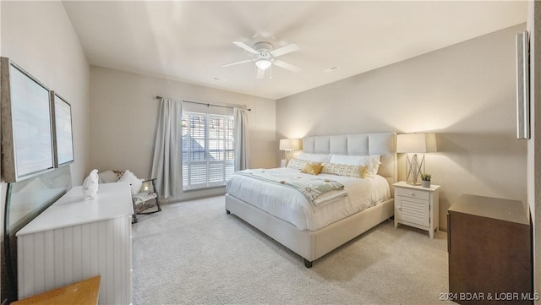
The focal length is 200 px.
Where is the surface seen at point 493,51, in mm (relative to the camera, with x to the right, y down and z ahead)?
(2808, -1268, 2492)

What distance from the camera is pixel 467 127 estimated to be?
2.70 metres

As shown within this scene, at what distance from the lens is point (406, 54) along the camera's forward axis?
3.08 metres

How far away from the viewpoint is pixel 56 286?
1086mm

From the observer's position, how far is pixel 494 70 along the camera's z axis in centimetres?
249

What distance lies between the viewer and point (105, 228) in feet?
3.99

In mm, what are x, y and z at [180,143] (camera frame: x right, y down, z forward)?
(-1975, -204, 4336)

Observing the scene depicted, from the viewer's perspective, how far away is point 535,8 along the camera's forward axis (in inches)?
37.2

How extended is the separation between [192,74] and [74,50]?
172cm

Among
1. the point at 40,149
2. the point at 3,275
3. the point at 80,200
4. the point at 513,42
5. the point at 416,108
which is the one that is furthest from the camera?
the point at 416,108

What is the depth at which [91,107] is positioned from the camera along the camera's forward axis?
3.47 m

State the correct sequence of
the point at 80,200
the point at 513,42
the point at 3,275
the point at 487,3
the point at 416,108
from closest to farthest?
the point at 3,275 → the point at 80,200 → the point at 487,3 → the point at 513,42 → the point at 416,108

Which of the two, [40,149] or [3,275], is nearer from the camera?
[3,275]

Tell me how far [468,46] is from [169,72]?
4768 millimetres

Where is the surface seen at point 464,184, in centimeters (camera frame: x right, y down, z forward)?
(267, 44, 272)

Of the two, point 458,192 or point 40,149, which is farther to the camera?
point 458,192

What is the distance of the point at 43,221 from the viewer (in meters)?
1.15

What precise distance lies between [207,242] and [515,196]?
12.6 ft

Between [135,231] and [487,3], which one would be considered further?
[135,231]

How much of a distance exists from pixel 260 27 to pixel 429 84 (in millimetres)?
2665

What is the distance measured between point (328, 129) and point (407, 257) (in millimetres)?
2870

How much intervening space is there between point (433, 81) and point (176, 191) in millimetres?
5007

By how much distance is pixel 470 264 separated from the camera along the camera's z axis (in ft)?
5.04
